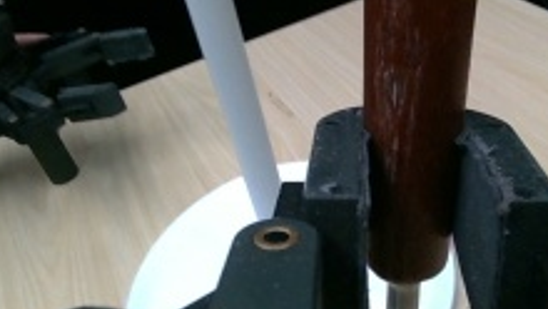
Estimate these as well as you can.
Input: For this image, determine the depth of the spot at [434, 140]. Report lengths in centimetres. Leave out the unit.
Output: 8.3
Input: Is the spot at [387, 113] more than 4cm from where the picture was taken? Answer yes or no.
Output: yes
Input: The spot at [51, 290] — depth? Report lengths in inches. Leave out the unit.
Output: 16.0
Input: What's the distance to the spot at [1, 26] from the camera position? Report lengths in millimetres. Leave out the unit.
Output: 417
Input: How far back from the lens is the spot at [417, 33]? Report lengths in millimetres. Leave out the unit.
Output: 72
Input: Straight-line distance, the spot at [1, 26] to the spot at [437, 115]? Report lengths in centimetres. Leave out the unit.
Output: 41.2
